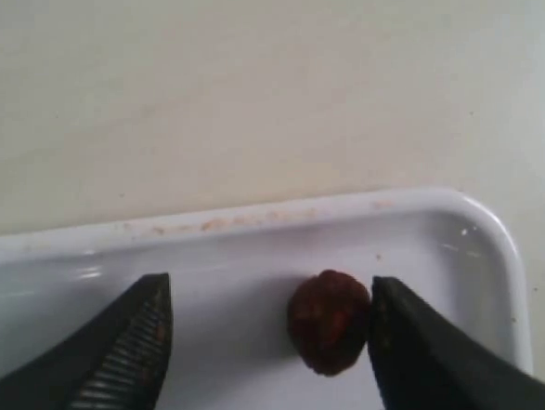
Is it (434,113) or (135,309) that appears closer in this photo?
(135,309)

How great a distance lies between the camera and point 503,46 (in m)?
0.148

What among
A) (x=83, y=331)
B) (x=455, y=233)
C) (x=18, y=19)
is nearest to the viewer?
(x=83, y=331)

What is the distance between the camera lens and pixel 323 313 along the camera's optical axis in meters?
0.120

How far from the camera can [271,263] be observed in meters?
0.135

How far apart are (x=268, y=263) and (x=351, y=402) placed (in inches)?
1.96

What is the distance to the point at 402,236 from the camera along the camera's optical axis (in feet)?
0.466

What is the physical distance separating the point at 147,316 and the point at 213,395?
48 mm

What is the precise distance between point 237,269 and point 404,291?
0.048 m

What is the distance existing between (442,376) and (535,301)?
0.095 m

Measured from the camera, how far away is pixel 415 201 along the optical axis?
0.457ft

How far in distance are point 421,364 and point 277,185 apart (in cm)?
6.5

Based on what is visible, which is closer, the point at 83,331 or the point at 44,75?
the point at 83,331

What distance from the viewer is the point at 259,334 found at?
0.135 meters

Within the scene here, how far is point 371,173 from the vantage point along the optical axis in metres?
0.141

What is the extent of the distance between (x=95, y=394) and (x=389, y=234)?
0.314 feet

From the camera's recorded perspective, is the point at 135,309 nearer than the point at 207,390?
Yes

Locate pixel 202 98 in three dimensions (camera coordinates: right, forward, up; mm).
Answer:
(-20, 131, 31)

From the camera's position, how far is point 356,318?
0.120 meters

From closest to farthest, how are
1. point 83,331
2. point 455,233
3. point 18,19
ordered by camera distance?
point 83,331, point 18,19, point 455,233

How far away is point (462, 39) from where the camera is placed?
0.146m

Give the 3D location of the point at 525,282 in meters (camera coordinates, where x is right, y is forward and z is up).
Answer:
(0.083, 0.153, -0.025)

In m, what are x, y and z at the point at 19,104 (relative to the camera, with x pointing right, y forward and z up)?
(-0.067, 0.121, 0.027)
